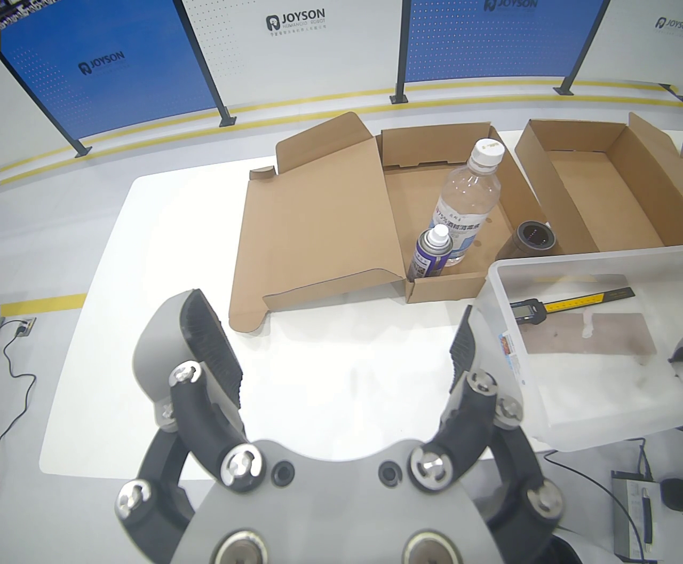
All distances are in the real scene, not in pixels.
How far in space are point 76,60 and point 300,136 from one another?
8.725ft

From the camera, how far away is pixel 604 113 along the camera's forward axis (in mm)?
1824

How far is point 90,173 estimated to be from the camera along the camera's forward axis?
2.054m

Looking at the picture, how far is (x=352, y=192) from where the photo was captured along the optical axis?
0.427 metres

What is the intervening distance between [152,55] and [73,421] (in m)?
2.588

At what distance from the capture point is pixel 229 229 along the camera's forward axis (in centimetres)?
48.2

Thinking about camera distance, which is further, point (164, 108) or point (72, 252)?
point (164, 108)

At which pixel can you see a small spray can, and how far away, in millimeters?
(430, 251), 310 millimeters

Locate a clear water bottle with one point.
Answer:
(467, 203)

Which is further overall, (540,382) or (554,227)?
(554,227)

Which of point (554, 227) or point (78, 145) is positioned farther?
point (78, 145)

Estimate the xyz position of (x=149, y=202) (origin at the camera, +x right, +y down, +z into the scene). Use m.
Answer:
(-0.412, -0.199, 0.542)

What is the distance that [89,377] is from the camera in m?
0.376

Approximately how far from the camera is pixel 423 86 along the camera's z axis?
6.834 ft

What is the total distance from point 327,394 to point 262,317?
143 millimetres

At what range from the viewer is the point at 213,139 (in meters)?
2.092

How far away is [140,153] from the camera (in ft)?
6.915

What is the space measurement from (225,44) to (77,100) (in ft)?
4.565

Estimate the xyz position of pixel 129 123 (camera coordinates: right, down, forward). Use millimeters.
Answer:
(-1874, -1535, 2161)
